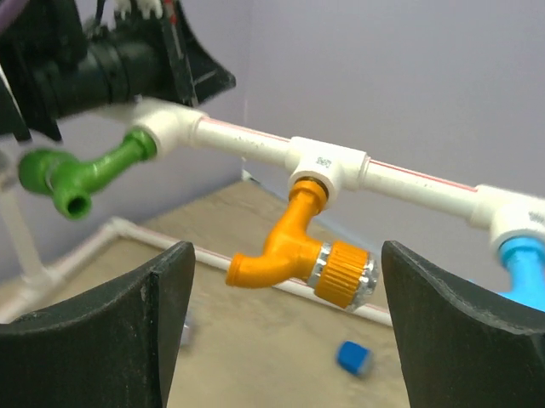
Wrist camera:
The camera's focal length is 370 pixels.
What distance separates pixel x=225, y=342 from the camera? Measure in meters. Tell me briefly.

It's 0.584 m away.

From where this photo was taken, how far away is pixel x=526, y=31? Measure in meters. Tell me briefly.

0.462 m or so.

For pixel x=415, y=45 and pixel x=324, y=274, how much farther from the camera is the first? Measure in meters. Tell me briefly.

Roughly 0.361 m.

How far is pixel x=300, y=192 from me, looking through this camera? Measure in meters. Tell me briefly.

Looks like 0.263 m.

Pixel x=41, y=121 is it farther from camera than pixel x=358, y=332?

no

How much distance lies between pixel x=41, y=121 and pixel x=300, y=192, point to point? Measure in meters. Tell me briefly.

0.203 m

